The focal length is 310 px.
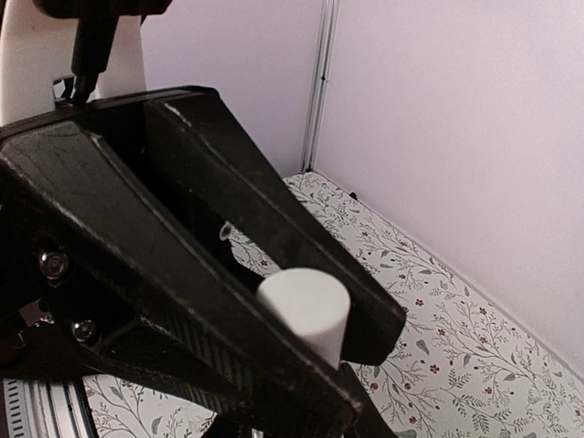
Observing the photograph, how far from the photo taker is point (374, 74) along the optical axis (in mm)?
680

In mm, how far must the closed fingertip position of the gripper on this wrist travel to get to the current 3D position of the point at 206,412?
334

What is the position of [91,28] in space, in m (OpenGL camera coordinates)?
(-0.049, 0.046, -0.056)

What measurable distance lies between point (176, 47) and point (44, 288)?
0.664 metres

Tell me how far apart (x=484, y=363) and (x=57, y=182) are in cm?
58.8

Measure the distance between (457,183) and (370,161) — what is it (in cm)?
24.4

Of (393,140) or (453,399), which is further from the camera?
(393,140)

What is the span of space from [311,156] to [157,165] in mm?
893

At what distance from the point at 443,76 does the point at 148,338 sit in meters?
0.664

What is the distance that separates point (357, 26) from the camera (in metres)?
0.670

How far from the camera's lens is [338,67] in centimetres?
76.3

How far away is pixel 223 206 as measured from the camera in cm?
6.3

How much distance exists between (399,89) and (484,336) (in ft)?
1.795

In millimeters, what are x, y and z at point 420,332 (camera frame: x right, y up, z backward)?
(218, -198, -478)

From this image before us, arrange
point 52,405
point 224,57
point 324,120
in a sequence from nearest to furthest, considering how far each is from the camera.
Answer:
point 52,405, point 224,57, point 324,120

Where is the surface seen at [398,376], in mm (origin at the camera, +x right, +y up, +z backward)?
(158, -239, -407)

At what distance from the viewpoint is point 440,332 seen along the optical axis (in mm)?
478

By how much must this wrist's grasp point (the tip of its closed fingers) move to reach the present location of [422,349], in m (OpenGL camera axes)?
(0.210, -0.164, -0.356)

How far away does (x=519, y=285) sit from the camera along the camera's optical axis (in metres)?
0.504

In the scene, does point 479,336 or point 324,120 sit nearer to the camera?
point 479,336

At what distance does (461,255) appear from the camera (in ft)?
2.005

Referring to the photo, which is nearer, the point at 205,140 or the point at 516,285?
the point at 205,140

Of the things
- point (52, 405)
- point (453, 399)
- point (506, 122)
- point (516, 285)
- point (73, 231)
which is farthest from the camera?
point (516, 285)

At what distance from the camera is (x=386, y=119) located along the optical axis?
0.691 metres

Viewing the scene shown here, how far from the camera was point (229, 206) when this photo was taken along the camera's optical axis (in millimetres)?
63

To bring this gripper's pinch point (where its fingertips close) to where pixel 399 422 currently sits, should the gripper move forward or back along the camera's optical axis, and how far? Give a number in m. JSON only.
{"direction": "forward", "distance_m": 0.251}

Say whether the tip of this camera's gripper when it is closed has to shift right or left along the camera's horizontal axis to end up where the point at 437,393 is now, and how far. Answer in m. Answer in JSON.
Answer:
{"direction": "right", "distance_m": 0.216}
